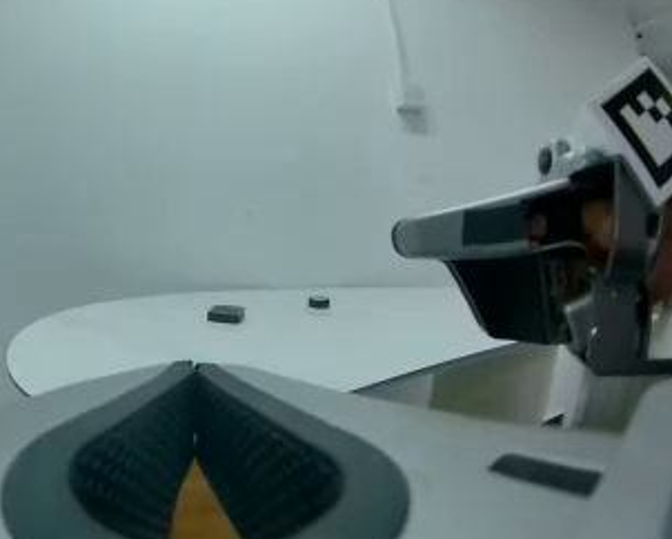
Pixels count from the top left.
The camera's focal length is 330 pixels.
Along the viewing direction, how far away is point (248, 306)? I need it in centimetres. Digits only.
77.1

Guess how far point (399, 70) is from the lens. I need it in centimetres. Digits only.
104.4

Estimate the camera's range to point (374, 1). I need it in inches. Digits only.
39.0

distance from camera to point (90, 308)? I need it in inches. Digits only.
23.4

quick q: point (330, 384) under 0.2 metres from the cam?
Nope.

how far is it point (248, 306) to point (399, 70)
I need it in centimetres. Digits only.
89.5

